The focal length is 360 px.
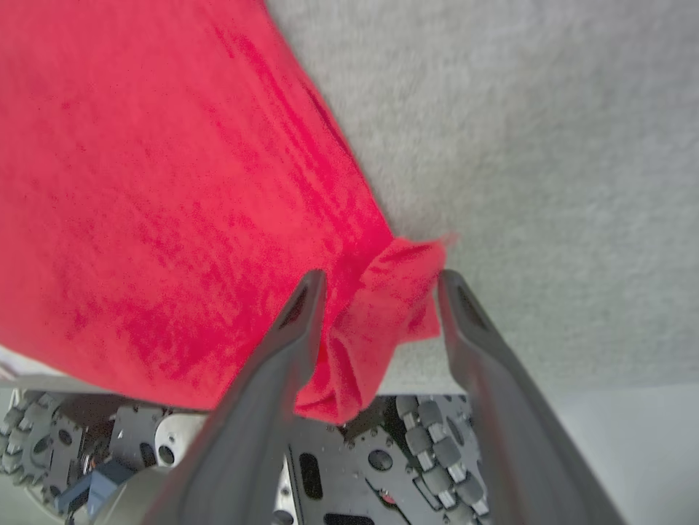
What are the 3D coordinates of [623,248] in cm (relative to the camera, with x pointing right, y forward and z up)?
(8.3, 10.0, 0.4)

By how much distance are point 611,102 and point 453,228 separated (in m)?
0.056

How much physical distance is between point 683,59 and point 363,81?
8.7 centimetres

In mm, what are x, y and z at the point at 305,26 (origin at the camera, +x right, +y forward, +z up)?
(-13, 106, 71)

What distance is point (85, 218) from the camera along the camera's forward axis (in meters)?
0.150

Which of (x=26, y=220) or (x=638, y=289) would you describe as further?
(x=26, y=220)

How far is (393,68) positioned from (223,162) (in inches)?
2.53

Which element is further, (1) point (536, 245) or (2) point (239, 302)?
(2) point (239, 302)

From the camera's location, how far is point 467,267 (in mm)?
117

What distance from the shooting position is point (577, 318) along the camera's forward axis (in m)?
0.110

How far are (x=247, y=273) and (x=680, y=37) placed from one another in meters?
0.148

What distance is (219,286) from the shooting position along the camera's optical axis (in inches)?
5.52

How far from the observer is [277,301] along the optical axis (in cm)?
13.3

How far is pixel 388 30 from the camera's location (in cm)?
10.0

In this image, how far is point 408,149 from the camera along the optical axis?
0.112 meters

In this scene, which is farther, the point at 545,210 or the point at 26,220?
the point at 26,220

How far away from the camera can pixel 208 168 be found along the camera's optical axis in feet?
0.414

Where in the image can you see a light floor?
(676,438)
